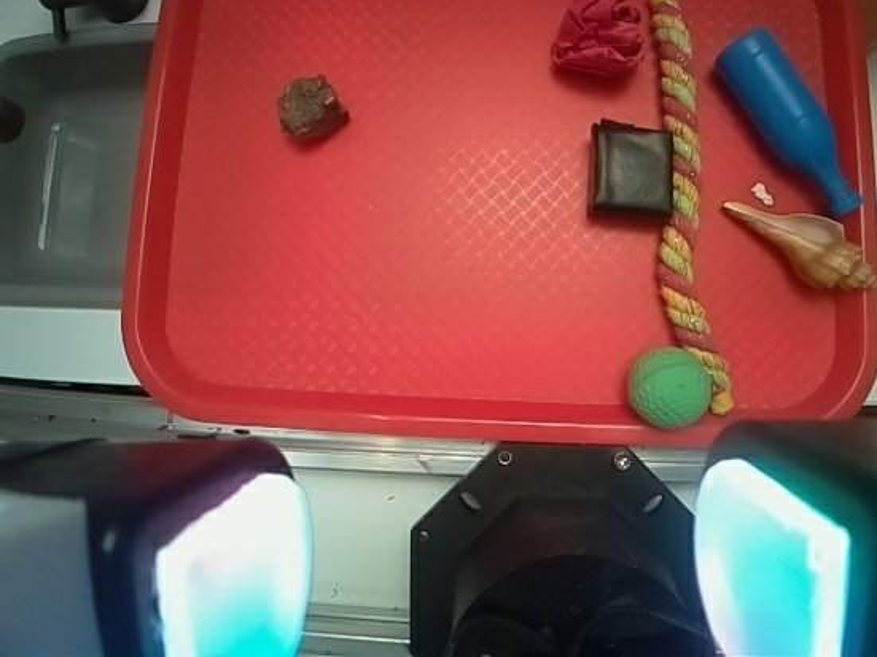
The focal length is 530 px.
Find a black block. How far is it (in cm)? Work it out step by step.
Pixel: (632, 172)
Edge pixels: (631, 213), (633, 125)
Size in the image = √((633 - 631)² + (213 - 125)²) = 88 px
True size ≈ 4.7 cm
Distance = focal length × true size / size in the image = 530 × 4.7 / 88 = 28.3 cm
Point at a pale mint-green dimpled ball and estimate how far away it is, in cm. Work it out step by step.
Pixel: (669, 385)
Edge pixels: (641, 417), (698, 360)
Size in the image = √((698 - 641)² + (417 - 360)²) = 81 px
True size ≈ 4.1 cm
Distance = focal length × true size / size in the image = 530 × 4.1 / 81 = 26.8 cm
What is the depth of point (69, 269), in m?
0.30
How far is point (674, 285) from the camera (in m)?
0.28
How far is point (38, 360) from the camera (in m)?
0.30
